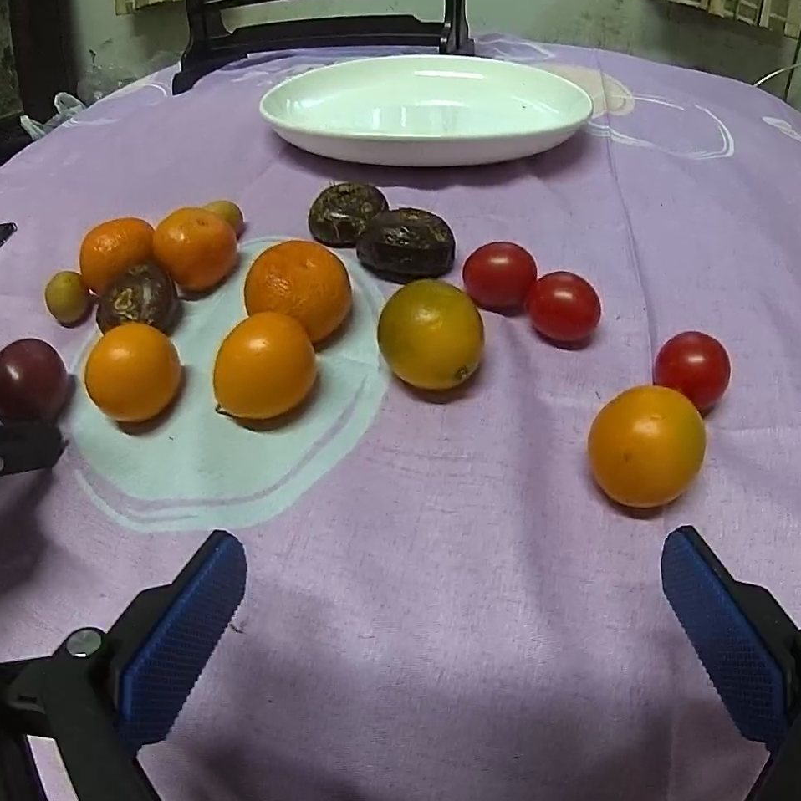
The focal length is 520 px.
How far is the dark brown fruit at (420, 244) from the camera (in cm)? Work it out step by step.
True size ≈ 4.5 cm
Edges: (357, 244), (455, 244)
Size in the image = 455 - 357 = 98 px
Distance = focal length × true size / size in the image = 520 × 4.5 / 98 = 23.9 cm
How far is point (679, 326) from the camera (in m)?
0.217
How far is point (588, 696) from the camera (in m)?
0.116
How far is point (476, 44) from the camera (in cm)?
55.6
